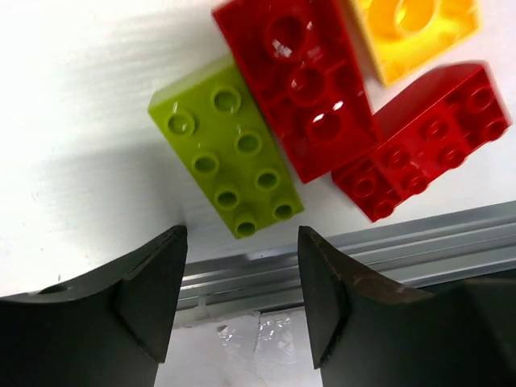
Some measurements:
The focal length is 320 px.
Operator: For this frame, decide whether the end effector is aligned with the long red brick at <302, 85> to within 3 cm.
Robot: No.
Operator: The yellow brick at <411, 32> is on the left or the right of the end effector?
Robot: Right.
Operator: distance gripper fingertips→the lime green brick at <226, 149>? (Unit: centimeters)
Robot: 5.2 cm.
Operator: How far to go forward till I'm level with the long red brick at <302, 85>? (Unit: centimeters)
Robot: 0.8 cm.
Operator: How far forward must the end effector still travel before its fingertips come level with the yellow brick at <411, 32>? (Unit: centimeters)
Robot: 1.5 cm.
